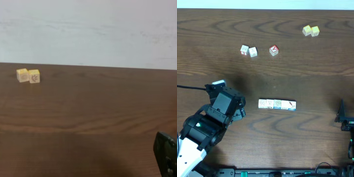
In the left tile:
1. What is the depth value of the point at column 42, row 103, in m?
From where the picture was taken, the point at column 42, row 103 is about 0.384 meters away.
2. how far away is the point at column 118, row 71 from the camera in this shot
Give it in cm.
From where the picture was taken, the point at column 118, row 71 is about 60.5 centimeters away.
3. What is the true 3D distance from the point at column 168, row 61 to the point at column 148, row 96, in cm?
Measured point to point, the point at column 168, row 61 and the point at column 148, row 96 are 27.1 centimeters apart.
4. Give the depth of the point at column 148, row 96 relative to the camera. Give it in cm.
In this image, the depth of the point at column 148, row 96 is roughly 46.8 centimeters.
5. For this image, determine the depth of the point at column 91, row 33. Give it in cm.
The camera is separated from the point at column 91, row 33 by 55.4 centimeters.
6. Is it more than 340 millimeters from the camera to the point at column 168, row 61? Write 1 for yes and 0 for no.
1
